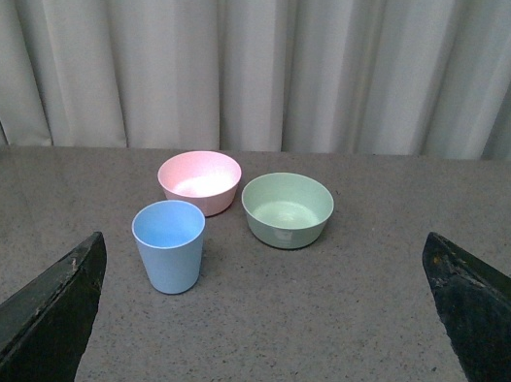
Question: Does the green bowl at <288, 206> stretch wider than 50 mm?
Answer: Yep.

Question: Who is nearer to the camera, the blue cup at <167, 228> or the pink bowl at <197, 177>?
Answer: blue cup

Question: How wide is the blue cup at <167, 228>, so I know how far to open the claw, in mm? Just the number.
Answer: 66

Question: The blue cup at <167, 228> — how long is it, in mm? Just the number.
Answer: 102

